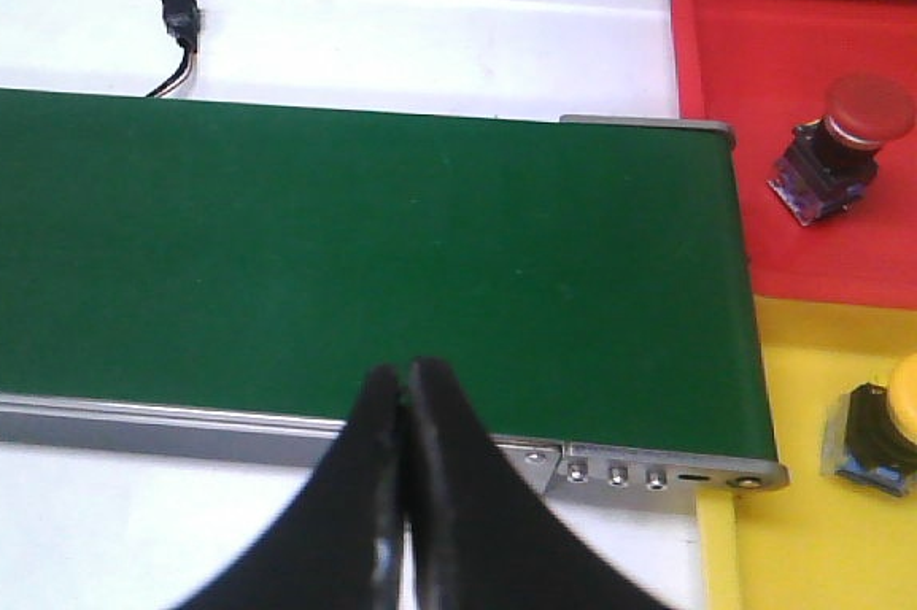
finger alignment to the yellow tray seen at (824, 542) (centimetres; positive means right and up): (17, -17)
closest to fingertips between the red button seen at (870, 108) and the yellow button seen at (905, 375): yellow button
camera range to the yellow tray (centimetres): 33
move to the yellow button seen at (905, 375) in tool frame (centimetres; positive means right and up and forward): (18, -9, 15)
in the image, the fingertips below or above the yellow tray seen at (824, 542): above
